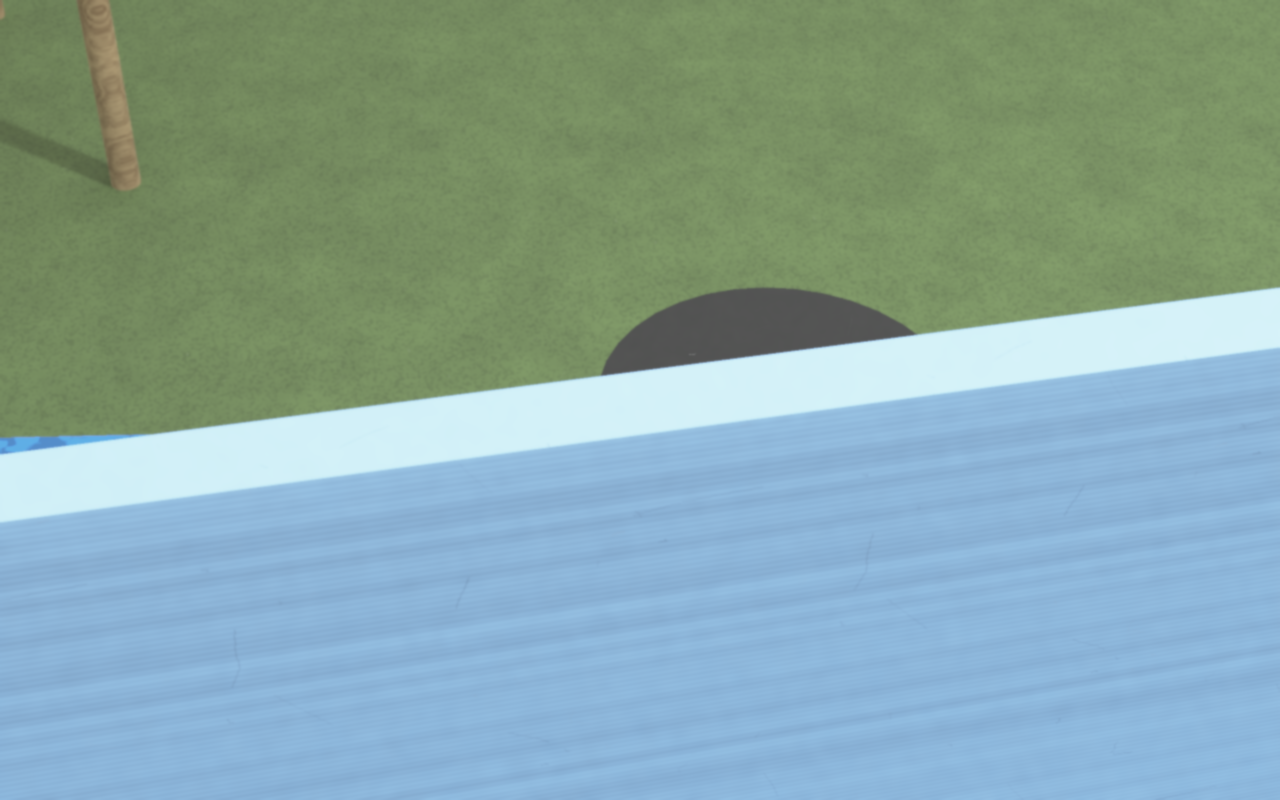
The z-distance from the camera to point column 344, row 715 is 16.5cm.
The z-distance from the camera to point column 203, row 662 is 15.7cm.
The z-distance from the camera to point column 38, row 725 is 15.7cm.
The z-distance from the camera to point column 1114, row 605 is 18.0cm.
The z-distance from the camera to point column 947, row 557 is 17.0cm.
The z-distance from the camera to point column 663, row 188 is 182.9cm.
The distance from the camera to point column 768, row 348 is 24.1cm.
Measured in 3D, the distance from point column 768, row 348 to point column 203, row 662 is 10.3cm.
